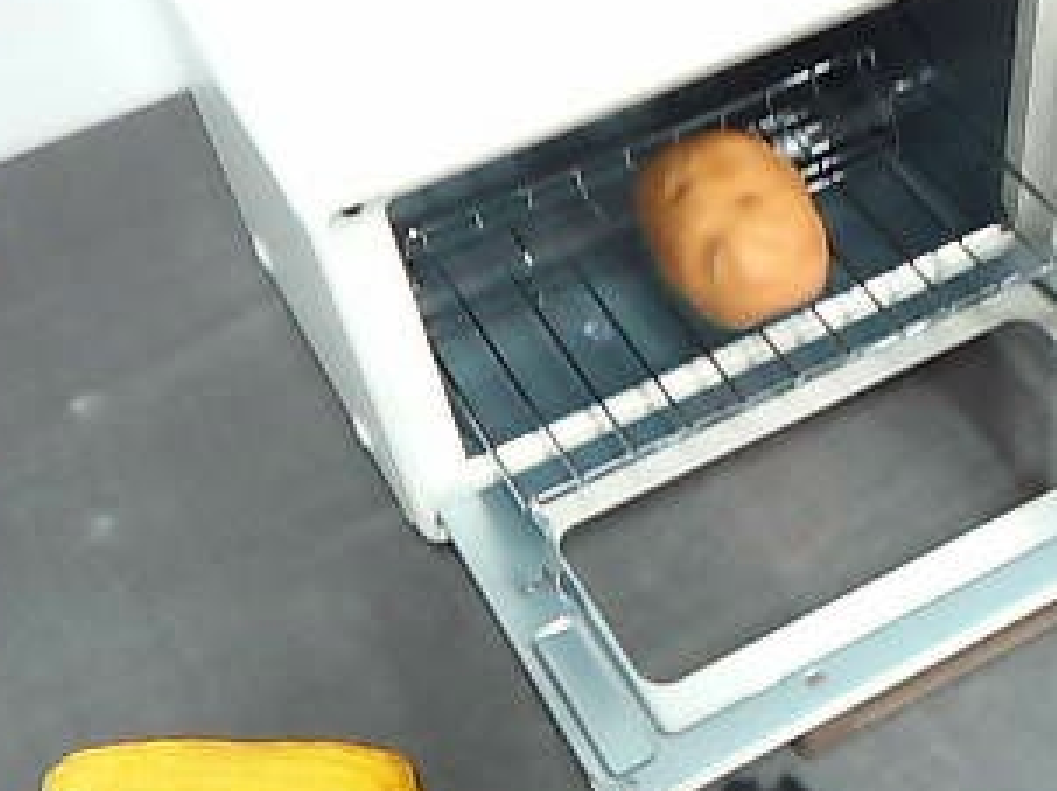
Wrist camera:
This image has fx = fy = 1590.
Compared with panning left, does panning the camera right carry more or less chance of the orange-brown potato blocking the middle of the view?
More
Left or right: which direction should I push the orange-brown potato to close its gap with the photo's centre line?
Left
